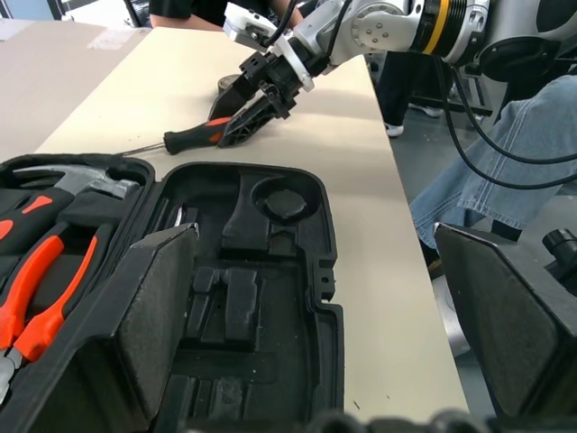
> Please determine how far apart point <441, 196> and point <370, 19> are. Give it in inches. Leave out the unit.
29.8
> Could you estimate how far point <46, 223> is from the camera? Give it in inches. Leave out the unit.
10.5
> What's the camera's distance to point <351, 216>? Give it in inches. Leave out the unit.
12.7
